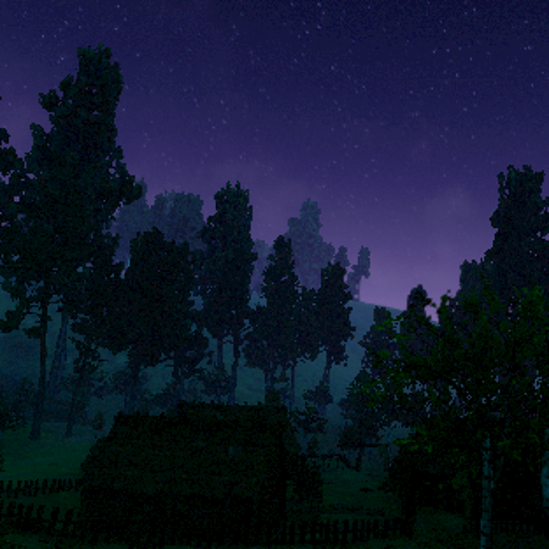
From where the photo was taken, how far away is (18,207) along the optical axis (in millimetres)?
80029

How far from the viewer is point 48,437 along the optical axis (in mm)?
76095

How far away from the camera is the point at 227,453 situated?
4045 centimetres

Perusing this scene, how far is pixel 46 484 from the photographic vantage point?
46.9 meters

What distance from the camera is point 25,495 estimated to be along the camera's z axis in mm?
45811

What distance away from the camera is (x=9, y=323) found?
7020cm
